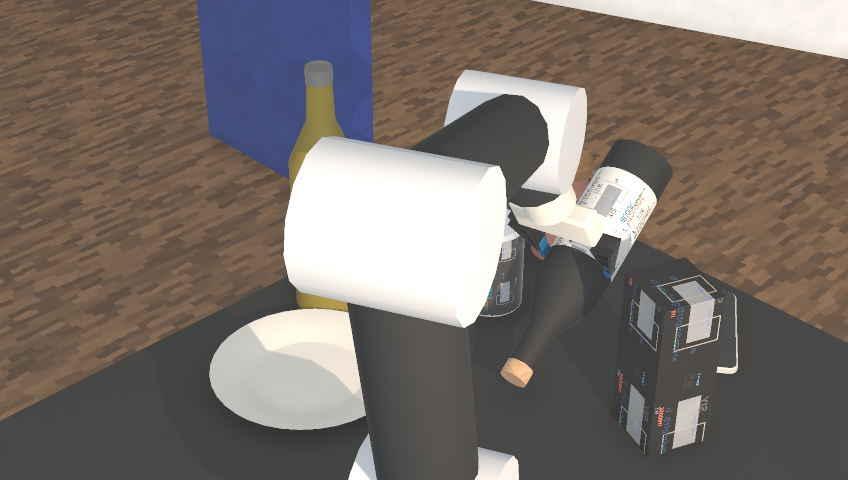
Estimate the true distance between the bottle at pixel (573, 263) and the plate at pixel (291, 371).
That's roughly 0.33 metres.
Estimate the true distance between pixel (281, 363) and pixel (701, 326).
That's roughly 0.47 metres.
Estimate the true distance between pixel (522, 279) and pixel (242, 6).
That's roughly 1.87 metres.
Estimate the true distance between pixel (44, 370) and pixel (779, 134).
That's roughly 1.99 metres.
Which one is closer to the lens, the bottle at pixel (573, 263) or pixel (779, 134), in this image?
The bottle at pixel (573, 263), I think.
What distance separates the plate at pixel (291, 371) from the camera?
Roughly 1.49 metres.
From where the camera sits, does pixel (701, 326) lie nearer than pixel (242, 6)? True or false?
true
